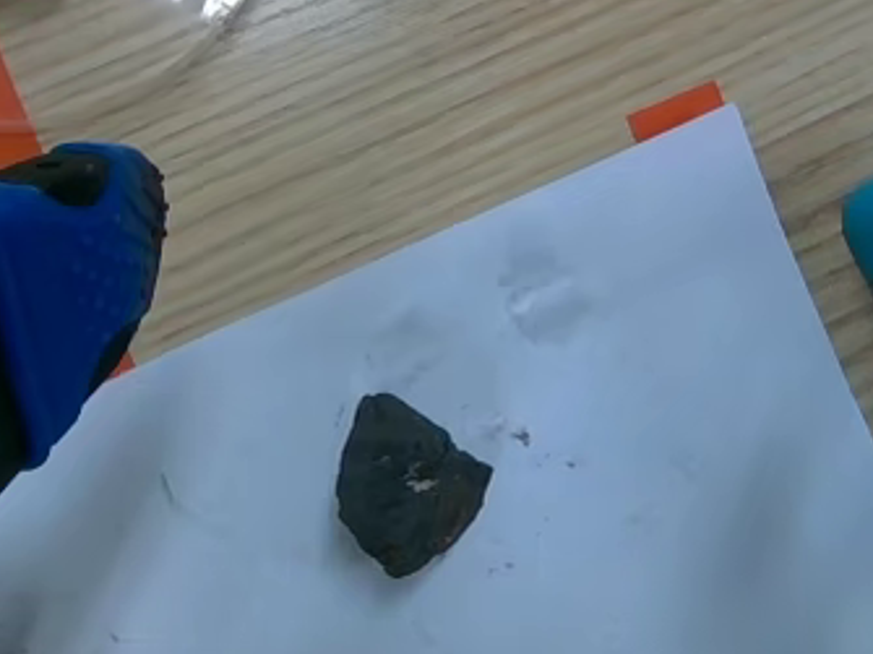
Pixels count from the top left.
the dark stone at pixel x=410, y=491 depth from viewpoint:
16cm
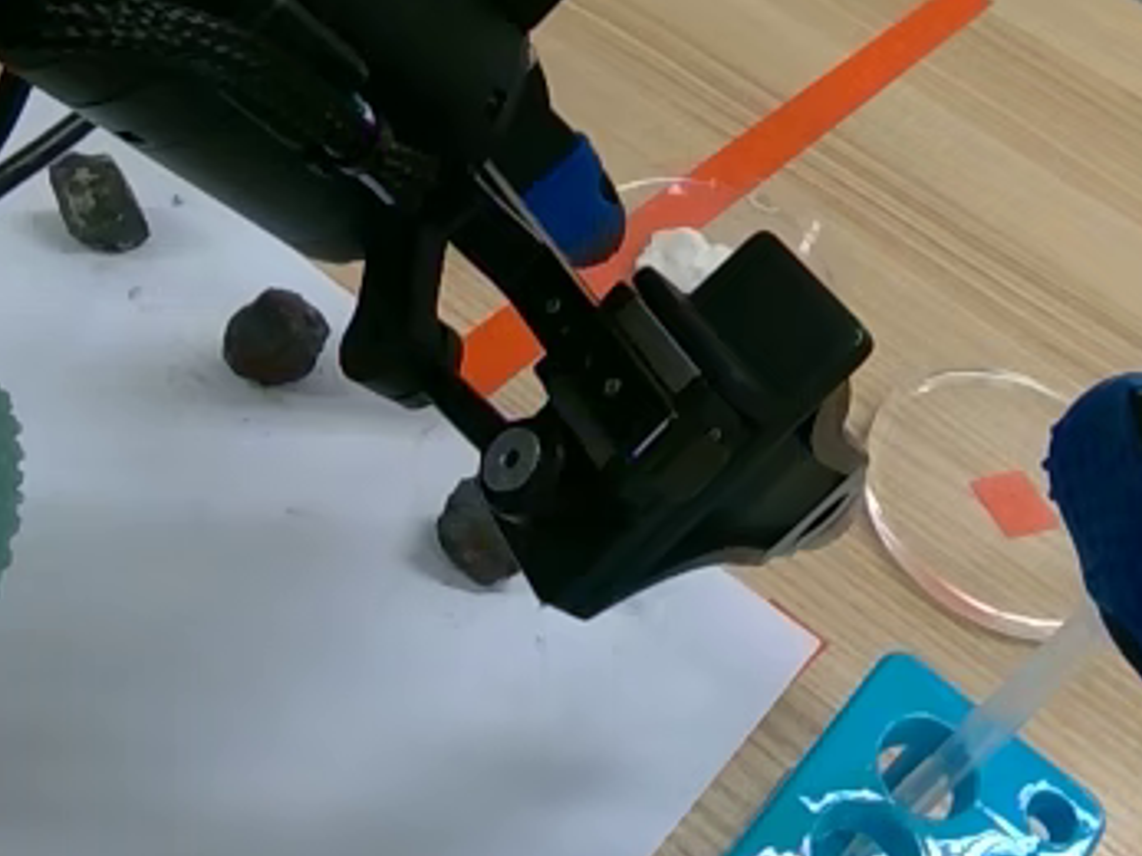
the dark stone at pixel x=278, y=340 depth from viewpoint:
34cm
